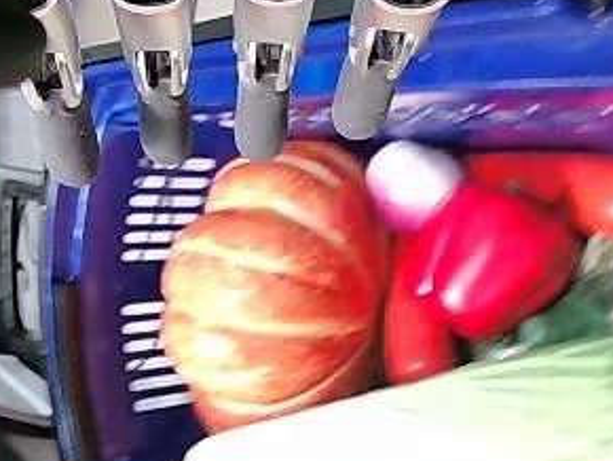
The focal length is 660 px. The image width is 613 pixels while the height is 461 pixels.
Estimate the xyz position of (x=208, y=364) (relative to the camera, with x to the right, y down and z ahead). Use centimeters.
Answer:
(-6.5, 8.8, 43.1)

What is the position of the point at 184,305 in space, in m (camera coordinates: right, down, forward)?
(-0.081, 0.049, 0.436)

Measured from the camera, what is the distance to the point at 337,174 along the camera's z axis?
0.446m

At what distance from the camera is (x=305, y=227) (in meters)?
0.434

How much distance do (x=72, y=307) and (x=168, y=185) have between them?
119 mm

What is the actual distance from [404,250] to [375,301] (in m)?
0.037

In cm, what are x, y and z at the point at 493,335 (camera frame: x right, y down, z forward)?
(11.1, 6.4, 41.6)

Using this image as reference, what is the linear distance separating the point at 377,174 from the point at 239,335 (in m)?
0.135

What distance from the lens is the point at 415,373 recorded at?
1.418ft

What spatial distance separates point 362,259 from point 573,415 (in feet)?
0.516

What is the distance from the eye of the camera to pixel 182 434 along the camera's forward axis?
0.537 m

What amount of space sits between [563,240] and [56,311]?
0.346 m

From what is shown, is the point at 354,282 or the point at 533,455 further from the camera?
the point at 354,282

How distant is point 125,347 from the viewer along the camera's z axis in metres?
0.519

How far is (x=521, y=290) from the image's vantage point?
0.400 m

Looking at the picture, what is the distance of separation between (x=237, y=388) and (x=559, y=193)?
0.733 ft

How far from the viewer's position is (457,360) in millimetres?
438

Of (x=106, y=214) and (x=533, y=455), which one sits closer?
(x=533, y=455)

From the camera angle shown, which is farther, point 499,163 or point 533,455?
point 499,163

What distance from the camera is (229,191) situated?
45.5 centimetres

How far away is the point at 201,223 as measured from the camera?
450mm
